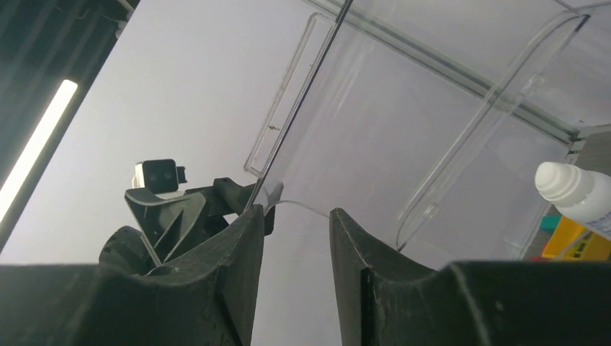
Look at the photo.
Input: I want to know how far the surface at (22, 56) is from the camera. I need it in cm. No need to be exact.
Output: 171 centimeters
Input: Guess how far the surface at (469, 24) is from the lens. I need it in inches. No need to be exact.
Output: 21 inches
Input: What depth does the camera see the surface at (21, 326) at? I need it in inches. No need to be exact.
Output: 1 inch
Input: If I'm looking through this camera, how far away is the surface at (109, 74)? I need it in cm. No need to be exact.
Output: 66 centimeters
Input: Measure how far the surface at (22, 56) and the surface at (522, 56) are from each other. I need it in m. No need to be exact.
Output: 2.33 meters
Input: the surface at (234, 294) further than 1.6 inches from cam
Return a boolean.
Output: true
